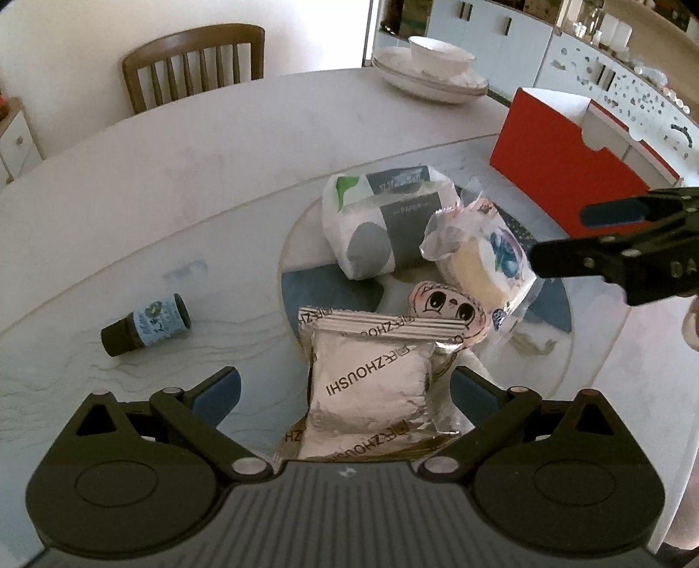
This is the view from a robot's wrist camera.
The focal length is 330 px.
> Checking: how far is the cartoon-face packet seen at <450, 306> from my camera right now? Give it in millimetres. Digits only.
185
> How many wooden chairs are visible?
One wooden chair.
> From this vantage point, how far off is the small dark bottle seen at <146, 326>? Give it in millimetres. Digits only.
171
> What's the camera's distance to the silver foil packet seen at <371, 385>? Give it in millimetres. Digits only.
151
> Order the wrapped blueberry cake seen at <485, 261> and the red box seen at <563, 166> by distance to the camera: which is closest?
wrapped blueberry cake
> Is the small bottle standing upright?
No, it's on its side.
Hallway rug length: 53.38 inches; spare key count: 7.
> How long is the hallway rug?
The hallway rug is 53.38 inches long.
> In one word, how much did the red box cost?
Unknown
